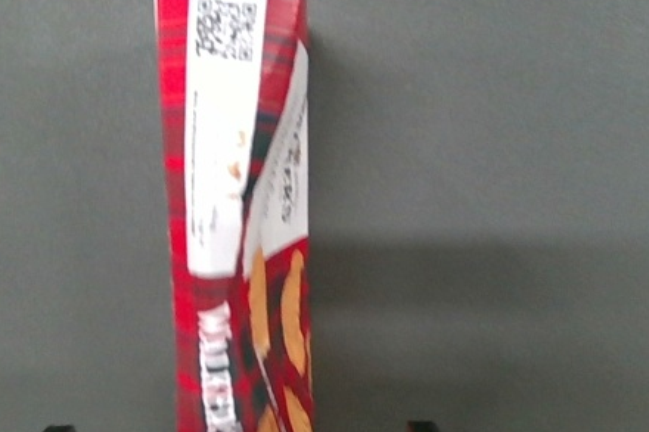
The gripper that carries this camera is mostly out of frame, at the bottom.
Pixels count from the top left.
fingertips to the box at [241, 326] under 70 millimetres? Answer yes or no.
yes
